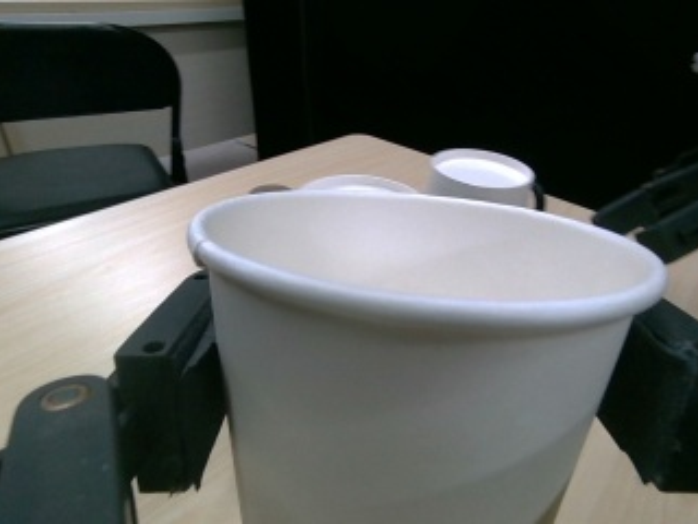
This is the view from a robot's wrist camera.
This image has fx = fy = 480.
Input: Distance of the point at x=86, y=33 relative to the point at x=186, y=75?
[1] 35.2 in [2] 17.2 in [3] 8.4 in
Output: [1] 35.2 in
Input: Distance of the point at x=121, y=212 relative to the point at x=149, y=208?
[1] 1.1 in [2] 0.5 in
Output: [1] 1.1 in
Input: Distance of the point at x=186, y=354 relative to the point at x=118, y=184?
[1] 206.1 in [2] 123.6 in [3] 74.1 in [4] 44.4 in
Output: [4] 44.4 in
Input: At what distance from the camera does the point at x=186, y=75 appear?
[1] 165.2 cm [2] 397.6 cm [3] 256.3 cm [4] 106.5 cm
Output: [1] 165.2 cm
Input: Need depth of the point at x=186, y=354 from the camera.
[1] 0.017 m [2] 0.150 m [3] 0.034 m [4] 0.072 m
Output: [4] 0.072 m
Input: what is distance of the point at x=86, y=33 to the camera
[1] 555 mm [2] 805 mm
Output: [2] 805 mm
